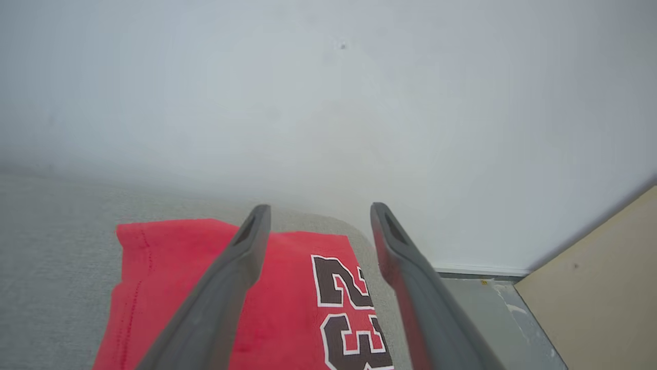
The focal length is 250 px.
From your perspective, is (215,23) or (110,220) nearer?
(110,220)

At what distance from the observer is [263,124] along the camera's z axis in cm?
40.6

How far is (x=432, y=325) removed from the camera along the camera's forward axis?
6.2 cm

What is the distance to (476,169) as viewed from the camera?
1.729ft

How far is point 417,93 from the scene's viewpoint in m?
0.405

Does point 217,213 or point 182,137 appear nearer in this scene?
point 217,213

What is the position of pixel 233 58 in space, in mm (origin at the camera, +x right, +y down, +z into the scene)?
(-129, -198, 341)

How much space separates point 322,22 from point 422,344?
382mm

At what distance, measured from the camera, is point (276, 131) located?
0.417 meters

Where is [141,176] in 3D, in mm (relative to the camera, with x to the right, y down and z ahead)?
(-320, -47, 428)

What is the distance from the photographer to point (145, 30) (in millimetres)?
305

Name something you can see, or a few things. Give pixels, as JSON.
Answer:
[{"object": "floor", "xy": [472, 293]}]

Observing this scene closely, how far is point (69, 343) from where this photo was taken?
0.172 metres

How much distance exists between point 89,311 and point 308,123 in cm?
35.0

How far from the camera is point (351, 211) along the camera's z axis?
555 mm

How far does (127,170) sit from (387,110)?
0.447m

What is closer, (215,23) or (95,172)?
(215,23)

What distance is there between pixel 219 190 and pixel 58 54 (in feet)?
0.910
